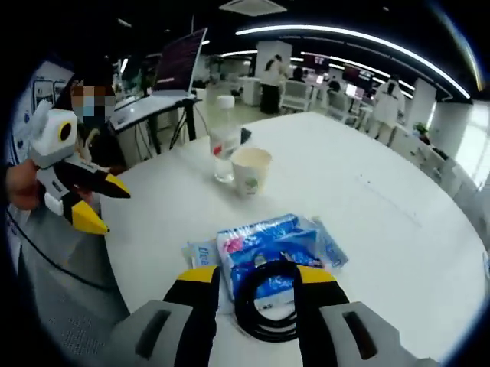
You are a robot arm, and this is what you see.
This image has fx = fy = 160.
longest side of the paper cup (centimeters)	9
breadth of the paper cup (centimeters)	6
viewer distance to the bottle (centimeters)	28
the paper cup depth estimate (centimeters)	27
